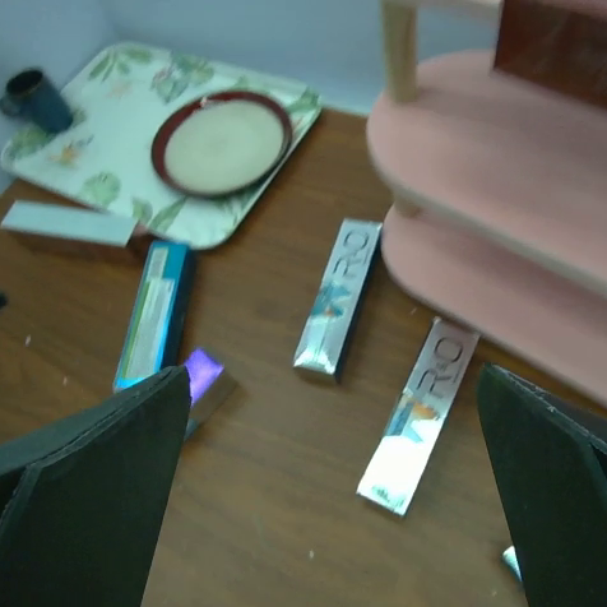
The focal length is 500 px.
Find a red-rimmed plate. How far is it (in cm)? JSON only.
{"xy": [222, 140], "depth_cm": 71.2}
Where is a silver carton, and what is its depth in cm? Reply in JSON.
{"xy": [390, 481], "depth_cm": 44.6}
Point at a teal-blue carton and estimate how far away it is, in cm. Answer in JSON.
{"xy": [163, 296], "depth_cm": 57.5}
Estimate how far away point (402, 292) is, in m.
0.58
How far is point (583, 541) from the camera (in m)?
0.09
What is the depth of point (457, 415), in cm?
50.6
